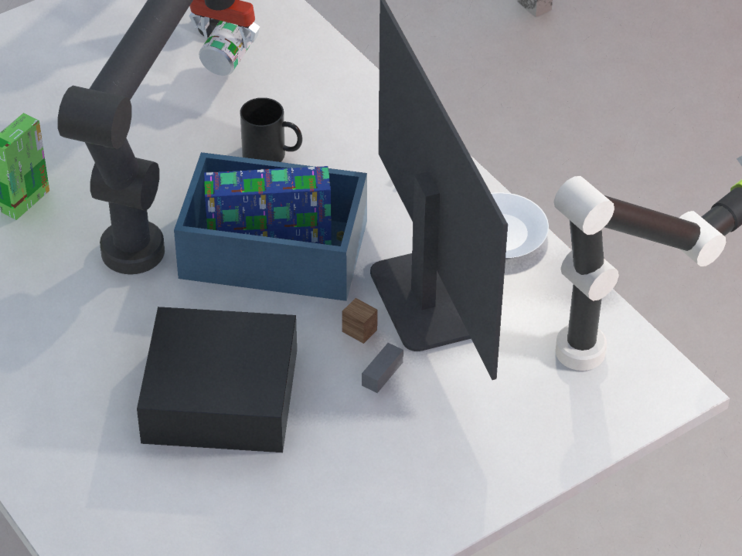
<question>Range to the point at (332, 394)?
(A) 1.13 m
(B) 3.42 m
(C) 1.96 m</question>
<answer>(B)</answer>
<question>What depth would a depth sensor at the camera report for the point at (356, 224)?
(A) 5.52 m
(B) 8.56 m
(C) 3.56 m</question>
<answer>(C)</answer>
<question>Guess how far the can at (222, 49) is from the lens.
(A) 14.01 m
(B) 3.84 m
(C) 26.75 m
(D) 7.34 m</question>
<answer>(B)</answer>
